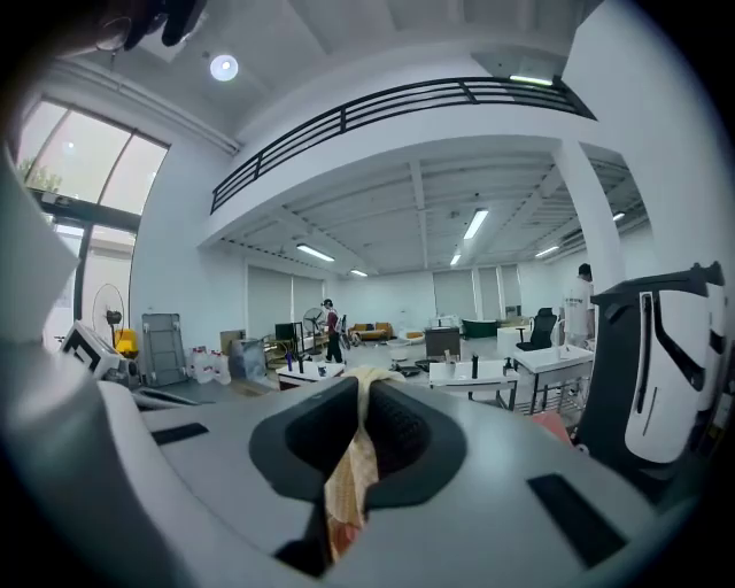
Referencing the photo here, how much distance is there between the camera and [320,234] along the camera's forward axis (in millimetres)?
3243

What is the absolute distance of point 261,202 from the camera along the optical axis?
177.4 centimetres

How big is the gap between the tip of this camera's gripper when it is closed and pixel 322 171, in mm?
1874

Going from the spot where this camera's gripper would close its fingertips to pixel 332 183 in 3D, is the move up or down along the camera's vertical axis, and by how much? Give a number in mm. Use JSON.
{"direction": "up", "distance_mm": 1175}

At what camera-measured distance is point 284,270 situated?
4843 millimetres

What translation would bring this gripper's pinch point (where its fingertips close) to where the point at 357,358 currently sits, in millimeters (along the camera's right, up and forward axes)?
(-234, -1737, 4318)

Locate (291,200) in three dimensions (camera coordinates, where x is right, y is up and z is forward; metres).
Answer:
(-0.886, 1.068, 1.805)

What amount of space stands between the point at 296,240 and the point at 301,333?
104.01 inches

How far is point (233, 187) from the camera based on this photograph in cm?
240.8

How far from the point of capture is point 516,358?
1.319 meters

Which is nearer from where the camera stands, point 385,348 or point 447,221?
point 447,221

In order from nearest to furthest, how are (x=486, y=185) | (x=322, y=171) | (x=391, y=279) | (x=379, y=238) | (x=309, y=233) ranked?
(x=322, y=171) < (x=486, y=185) < (x=309, y=233) < (x=379, y=238) < (x=391, y=279)

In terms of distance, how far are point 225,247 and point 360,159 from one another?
11.597ft

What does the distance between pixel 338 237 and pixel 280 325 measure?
267.1 cm

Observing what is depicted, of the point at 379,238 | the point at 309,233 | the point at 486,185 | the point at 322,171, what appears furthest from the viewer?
the point at 379,238

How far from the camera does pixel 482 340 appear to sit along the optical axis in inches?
184.04

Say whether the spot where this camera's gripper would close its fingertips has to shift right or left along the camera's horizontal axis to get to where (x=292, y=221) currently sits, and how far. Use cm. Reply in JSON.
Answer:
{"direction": "left", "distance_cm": 116.5}

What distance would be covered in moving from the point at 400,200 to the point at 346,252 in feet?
7.530

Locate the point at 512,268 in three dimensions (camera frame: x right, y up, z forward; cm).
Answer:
(472.5, 75.6, 462.9)

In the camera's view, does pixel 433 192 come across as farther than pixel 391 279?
No

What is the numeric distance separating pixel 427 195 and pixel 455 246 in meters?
2.584

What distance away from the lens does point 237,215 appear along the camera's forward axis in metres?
1.967

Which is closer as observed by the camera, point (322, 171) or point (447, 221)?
point (322, 171)

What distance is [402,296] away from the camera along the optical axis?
592.2 centimetres

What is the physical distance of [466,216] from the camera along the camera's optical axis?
2791 millimetres

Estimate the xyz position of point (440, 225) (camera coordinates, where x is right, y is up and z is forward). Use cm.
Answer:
(148.3, 132.8, 322.3)

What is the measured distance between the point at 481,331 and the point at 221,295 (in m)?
7.274
